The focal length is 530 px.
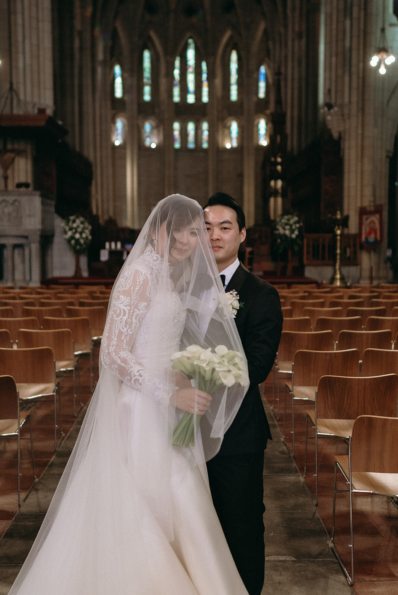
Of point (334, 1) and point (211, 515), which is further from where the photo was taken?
point (334, 1)

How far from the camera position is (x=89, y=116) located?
74.2 ft

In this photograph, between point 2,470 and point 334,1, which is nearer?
point 2,470

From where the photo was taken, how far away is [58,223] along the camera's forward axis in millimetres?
14766

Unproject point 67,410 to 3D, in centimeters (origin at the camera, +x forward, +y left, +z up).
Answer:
(482, 121, -104)

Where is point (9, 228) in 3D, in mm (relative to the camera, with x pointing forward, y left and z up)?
(12992, 4677, 1704)

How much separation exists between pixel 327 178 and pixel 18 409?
14.7 meters

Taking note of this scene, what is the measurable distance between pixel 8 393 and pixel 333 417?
1.86m

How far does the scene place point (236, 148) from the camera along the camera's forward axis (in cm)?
2802

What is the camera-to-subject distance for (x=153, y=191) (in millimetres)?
28125

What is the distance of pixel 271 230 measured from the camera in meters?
19.2

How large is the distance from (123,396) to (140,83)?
2863cm

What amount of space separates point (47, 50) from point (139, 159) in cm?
1225

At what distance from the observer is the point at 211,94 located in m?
27.7

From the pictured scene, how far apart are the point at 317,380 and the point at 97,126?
23146 mm

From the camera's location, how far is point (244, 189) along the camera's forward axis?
2748 centimetres

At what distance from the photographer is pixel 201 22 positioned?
27.7 meters

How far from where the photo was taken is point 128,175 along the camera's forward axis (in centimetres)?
2734

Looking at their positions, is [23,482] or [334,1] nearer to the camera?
[23,482]

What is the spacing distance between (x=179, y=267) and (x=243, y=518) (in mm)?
955

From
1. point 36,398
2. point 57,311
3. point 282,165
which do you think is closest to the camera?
point 36,398

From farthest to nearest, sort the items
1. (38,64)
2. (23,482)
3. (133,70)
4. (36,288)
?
(133,70) > (38,64) > (36,288) > (23,482)

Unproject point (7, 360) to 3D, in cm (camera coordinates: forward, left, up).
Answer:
(367, 133, -44)
